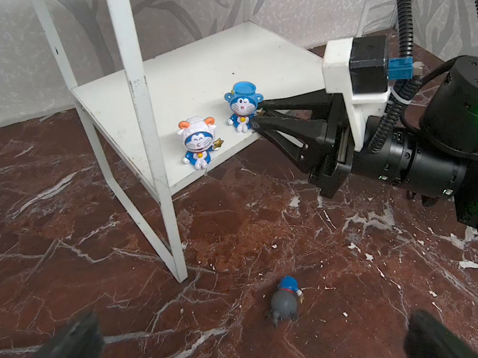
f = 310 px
> If a box is put right beside the white-capped Doraemon figurine at pixel (195, 128) on its left-hand side in the picture, is it horizontally closer to the grey toy at pixel (284, 300) than the white-capped Doraemon figurine at pixel (195, 128) is?
No
> Which way, left or right in the image, would the white-capped Doraemon figurine at pixel (195, 128) be shoved if the grey toy at pixel (284, 300) were pushed straight into it?
Left
